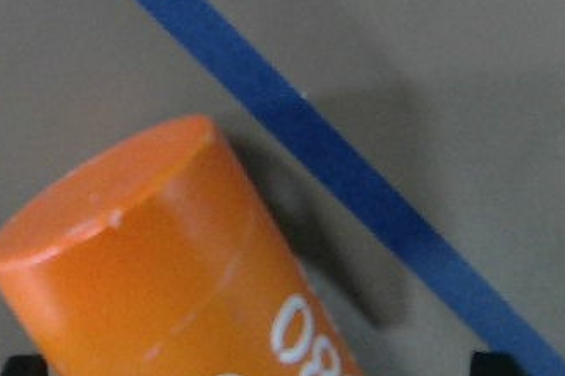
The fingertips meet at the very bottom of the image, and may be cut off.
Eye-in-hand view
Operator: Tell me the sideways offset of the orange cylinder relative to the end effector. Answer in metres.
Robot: left: 0.013 metres
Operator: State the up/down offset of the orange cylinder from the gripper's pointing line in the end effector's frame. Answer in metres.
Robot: up: 0.021 metres
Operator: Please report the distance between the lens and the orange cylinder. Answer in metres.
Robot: about 0.121 metres
